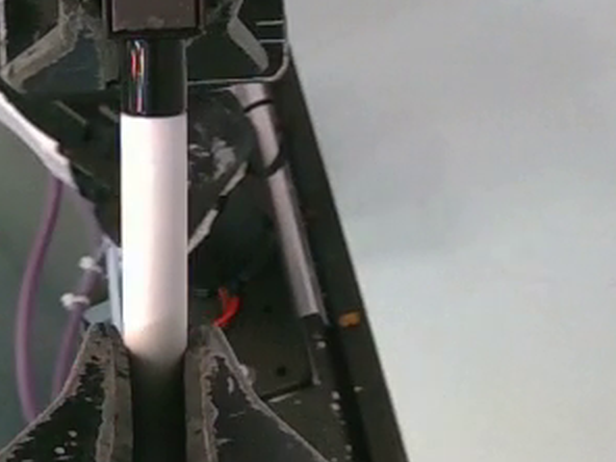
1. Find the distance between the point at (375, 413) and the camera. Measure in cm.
Roughly 47.3 cm.
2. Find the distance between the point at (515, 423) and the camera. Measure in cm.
Roughly 44.5 cm.
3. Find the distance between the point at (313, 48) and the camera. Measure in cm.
Roughly 61.9 cm.
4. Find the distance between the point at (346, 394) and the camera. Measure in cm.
Roughly 48.3 cm.
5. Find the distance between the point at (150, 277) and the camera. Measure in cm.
Roughly 12.1 cm.
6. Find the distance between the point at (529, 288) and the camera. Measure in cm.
Roughly 47.8 cm.
